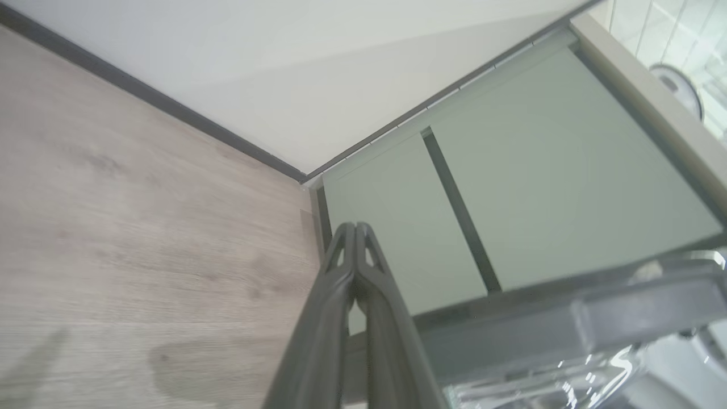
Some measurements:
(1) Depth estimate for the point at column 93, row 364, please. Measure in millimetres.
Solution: That's 381 mm.
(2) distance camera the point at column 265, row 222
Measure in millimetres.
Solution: Its depth is about 805 mm.
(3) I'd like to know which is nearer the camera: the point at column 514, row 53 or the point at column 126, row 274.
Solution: Pretty sure it's the point at column 126, row 274.
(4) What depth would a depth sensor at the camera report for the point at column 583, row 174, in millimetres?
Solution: Roughly 548 mm from the viewpoint.
